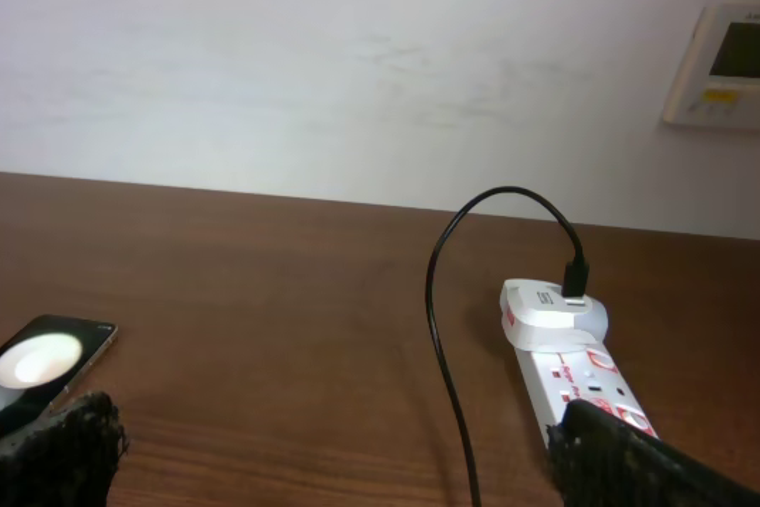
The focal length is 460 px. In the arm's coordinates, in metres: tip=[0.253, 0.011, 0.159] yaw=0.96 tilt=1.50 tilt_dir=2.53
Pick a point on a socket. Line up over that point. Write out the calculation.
Socket: at (570, 368)
Spot straight below the gripper: below the image
Gap right in the image ≈ 0.167 m
Gap up in the image ≈ 0.179 m
Image right, in the arm's axes = (cos(yaw), sin(yaw)) = (cos(0.96), sin(0.96)) = (0.574, 0.819)
Image up, in the arm's axes = (-sin(yaw), cos(yaw)) = (-0.819, 0.574)
Move = gap right × image right + gap up × image up = 0.167 × (0.574, 0.819) + 0.179 × (-0.819, 0.574) = (-0.051, 0.240) m
New position = tip + move = (0.253, 0.011) + (-0.051, 0.240) = (0.202, 0.251) m
Length of the move = √((-0.051)² + 0.240²) = 0.245 m
Lined up before moving (within 0.02 m)? 0.245 ≥ 0.02, so no
